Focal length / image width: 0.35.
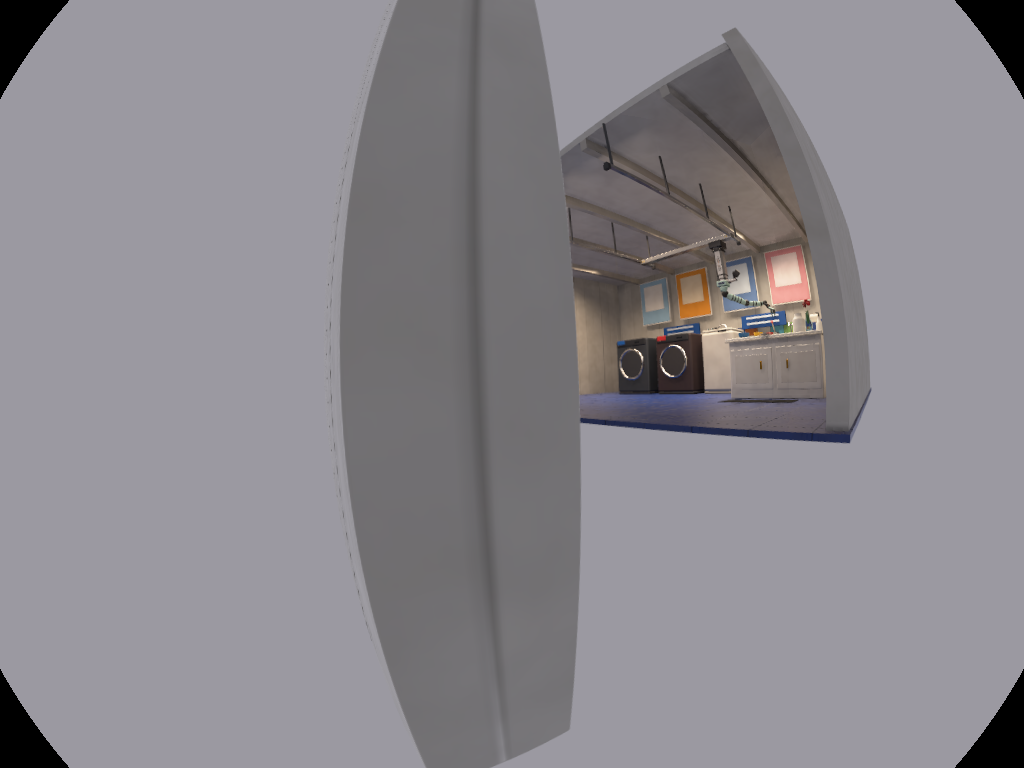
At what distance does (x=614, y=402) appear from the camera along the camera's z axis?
5.29 metres

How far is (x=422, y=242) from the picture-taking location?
0.587 feet

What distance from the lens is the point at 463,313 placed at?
0.19 m

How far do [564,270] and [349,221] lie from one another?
0.459 feet

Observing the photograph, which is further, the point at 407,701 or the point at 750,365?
the point at 750,365

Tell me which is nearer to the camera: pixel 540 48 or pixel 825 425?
pixel 540 48

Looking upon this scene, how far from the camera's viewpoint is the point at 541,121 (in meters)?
0.22

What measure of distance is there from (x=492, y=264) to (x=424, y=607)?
0.21 metres

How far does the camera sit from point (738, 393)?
14.416 feet

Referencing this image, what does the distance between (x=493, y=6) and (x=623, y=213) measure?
5823 millimetres

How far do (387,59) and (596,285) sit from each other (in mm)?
9801

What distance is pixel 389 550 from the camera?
0.17m

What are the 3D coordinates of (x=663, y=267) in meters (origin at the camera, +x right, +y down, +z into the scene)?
(3.671, -2.823, 7.708)

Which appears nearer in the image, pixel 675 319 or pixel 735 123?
pixel 735 123

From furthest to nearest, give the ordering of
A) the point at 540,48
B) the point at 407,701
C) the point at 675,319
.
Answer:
the point at 675,319 → the point at 540,48 → the point at 407,701

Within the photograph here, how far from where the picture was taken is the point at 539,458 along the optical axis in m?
0.21

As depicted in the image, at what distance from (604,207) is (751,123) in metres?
2.77

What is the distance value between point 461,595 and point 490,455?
89 millimetres

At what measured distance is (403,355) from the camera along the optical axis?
174 millimetres

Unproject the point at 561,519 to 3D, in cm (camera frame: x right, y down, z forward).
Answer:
(3.3, 9.1, 22.3)

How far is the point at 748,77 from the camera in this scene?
148.7 centimetres

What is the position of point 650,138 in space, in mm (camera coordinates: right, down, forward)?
(1576, -2794, 3129)

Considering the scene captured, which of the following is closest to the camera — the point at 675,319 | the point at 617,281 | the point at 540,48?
the point at 540,48
